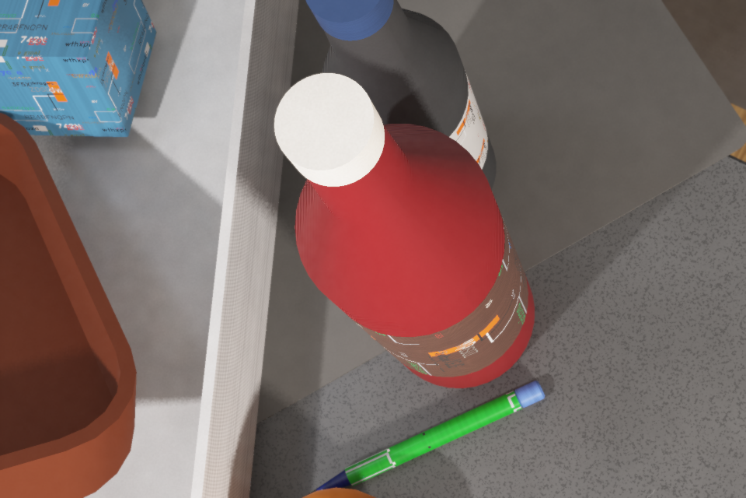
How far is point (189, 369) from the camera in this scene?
70.3cm

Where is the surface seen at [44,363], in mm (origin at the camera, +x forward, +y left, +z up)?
(646, 156, -55)

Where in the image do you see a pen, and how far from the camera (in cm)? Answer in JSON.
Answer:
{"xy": [437, 436], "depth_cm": 66.4}

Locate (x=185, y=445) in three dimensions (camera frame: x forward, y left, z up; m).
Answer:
(0.694, 0.096, -0.100)

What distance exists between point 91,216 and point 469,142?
0.231m

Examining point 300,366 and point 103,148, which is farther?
point 103,148

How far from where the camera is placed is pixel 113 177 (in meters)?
0.736

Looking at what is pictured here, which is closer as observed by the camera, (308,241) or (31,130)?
(308,241)

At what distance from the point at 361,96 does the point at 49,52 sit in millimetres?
314

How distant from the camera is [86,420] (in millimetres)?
627

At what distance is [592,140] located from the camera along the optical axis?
69.3cm

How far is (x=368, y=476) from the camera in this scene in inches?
26.33

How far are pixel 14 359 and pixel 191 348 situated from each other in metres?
0.097

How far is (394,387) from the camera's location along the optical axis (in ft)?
2.244

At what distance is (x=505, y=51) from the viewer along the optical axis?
713 millimetres

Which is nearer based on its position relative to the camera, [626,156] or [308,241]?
[308,241]

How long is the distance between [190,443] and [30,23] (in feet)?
0.741

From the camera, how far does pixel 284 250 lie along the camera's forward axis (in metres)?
0.711
